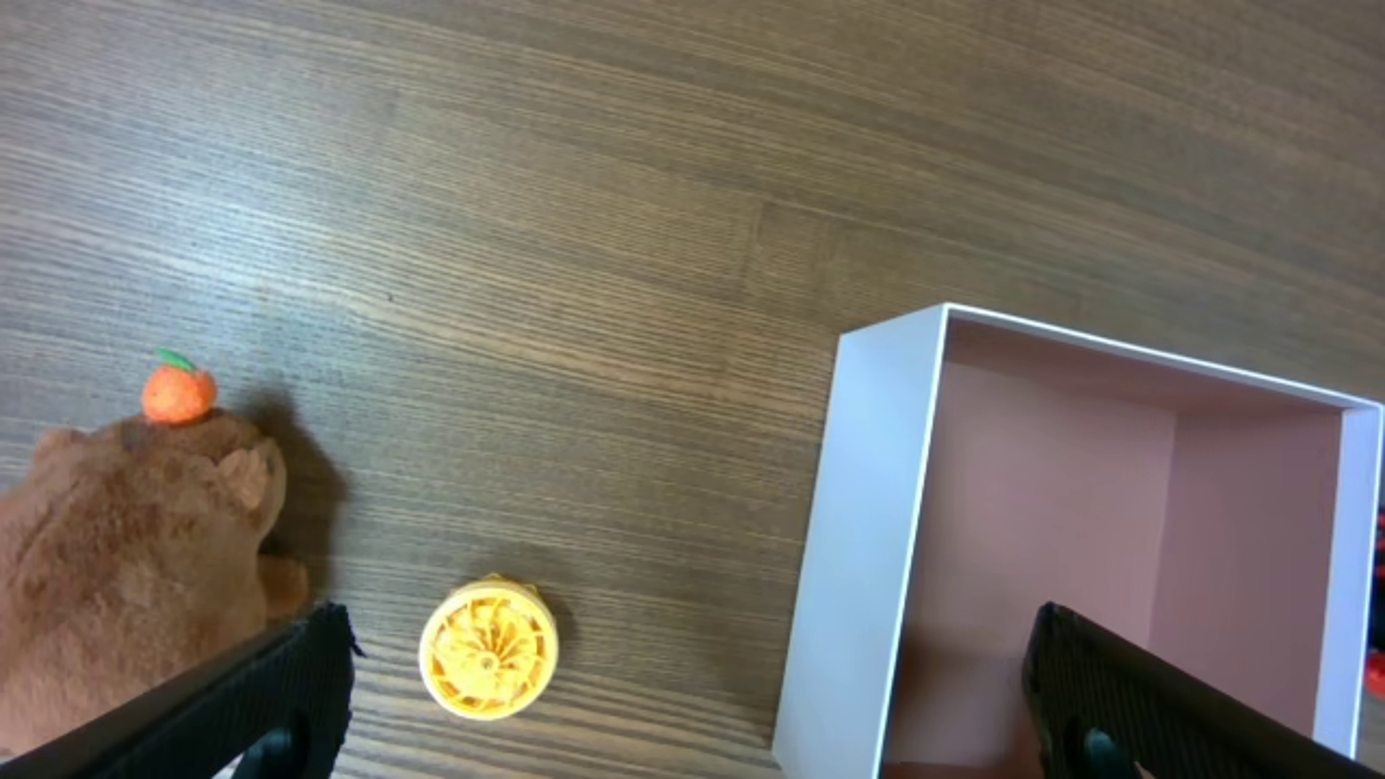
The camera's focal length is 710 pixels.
Q1. Which direction, left or right as seen in the image, should the brown plush bear be nudged to get it closer to the yellow disc-shaped toy?
A1. Right

Q2. If a crop mistakenly cut the brown plush bear out of the photo, which half was kept, left or right?
A2. Right

